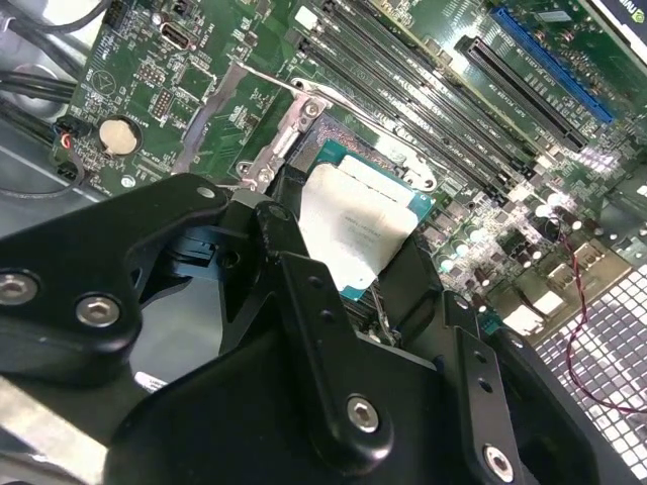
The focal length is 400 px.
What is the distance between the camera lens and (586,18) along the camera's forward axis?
0.458 feet

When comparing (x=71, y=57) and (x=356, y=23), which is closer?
(x=356, y=23)

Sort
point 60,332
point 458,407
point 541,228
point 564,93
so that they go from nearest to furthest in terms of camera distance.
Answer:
point 60,332 < point 458,407 < point 564,93 < point 541,228

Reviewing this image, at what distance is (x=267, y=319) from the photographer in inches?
3.58

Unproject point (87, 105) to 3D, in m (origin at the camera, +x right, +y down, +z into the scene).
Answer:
(-0.128, -0.073, 0.216)

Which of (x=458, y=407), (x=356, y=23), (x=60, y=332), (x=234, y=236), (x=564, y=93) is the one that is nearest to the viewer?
(x=60, y=332)

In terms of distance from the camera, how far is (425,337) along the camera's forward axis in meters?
0.116

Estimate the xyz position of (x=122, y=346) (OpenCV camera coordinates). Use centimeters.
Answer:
(-3.0, 1.6, 6.1)

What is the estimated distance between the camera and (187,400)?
0.202 feet

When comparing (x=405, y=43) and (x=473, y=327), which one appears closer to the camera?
(x=473, y=327)

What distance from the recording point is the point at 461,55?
0.207 metres

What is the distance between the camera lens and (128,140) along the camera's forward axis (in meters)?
0.220

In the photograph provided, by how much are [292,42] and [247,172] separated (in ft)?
0.250

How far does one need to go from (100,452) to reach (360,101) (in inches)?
7.84

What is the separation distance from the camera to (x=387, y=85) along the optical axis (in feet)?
0.691

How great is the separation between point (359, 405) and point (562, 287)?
243mm

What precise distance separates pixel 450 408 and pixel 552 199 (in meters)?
0.199

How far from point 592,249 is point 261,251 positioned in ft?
0.767

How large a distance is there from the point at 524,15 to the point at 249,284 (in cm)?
17.1

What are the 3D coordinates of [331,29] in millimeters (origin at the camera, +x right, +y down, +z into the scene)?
(4, -104, 197)

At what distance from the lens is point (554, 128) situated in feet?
0.721

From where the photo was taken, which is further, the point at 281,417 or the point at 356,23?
the point at 356,23

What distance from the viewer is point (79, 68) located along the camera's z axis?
0.721 ft
